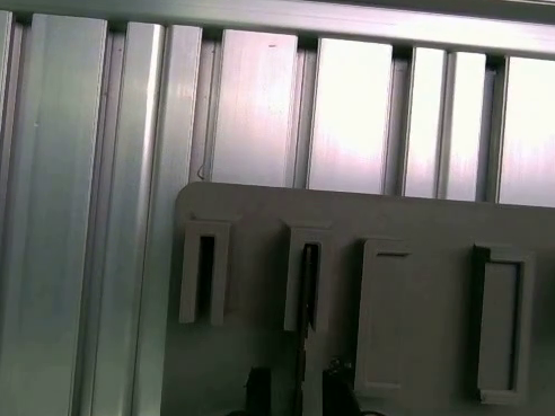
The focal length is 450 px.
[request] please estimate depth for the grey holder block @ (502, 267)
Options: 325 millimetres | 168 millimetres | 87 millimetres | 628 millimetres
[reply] 168 millimetres
